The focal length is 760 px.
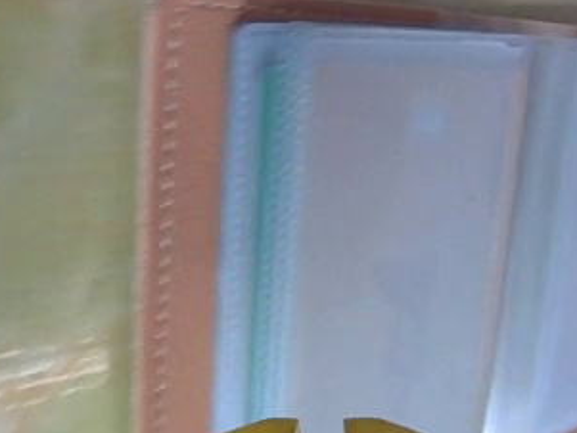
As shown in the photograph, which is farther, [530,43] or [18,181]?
[530,43]

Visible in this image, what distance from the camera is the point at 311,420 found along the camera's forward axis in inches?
5.24

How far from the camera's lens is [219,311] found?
0.120 m

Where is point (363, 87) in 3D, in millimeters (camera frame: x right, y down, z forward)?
(12, -21, 121)

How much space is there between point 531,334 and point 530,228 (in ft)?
0.084

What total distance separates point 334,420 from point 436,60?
0.066 m

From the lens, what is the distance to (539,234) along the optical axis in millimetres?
159

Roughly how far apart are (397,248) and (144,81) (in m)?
0.054

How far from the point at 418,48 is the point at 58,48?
0.059 meters

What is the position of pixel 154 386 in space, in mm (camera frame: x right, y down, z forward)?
(-21, 26, 120)

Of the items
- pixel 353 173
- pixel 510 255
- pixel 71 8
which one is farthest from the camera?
pixel 510 255

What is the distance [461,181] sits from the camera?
5.52 inches

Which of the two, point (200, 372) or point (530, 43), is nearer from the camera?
point (200, 372)

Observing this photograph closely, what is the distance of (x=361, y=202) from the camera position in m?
0.127

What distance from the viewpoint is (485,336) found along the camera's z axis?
15.6 centimetres

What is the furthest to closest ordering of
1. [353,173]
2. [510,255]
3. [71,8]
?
[510,255]
[353,173]
[71,8]

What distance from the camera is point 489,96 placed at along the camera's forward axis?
13.9cm

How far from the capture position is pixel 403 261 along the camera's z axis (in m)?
0.137

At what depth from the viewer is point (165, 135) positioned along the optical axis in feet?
0.359

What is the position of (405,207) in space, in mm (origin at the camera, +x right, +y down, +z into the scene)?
(21, -2, 133)

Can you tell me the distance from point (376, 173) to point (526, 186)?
4.2 centimetres

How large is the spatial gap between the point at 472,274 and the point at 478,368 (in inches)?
0.88

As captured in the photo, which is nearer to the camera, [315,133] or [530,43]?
[315,133]
